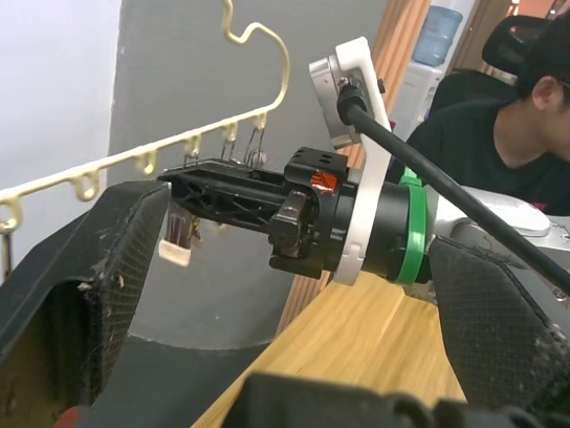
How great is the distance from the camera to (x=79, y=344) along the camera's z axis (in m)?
0.07

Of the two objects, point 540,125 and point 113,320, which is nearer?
point 113,320

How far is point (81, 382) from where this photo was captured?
0.229 ft

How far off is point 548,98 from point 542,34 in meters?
0.12

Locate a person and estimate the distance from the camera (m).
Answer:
(539, 109), 0.788 m

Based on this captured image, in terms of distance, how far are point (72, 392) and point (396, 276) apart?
15.6 cm

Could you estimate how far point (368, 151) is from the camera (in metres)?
0.19

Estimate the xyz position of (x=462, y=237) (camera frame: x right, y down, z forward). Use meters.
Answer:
(0.083, 0.011, 0.194)

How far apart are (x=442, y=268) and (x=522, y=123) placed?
0.87 m

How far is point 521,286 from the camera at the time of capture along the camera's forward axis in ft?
0.25

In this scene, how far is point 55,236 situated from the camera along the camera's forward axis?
69 mm

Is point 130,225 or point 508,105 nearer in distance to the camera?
point 130,225

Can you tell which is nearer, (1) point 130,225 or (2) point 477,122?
(1) point 130,225

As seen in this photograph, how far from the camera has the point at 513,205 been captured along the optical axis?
0.23 meters

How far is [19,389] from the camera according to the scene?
0.06 metres

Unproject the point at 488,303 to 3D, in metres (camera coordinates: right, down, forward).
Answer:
(0.041, 0.018, 0.083)

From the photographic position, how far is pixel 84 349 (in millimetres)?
67
